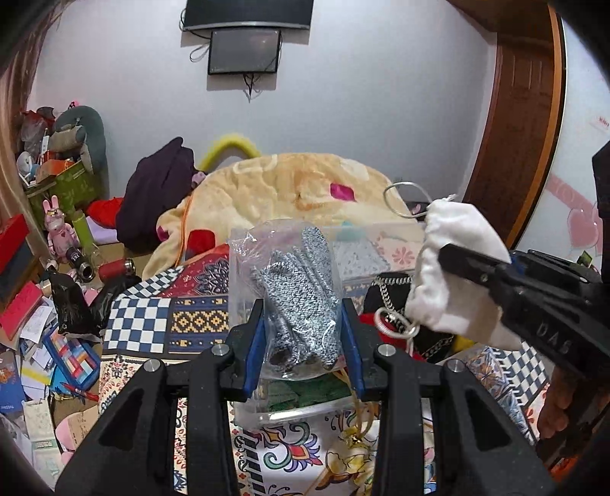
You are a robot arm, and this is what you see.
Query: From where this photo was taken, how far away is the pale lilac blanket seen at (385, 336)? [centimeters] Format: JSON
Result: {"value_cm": null}
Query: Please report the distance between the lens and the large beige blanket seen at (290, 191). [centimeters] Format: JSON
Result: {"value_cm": 69.8}
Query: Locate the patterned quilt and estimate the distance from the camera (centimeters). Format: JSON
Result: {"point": [145, 324], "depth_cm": 19.7}
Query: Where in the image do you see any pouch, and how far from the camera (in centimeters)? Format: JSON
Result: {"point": [434, 280], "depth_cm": 13.7}
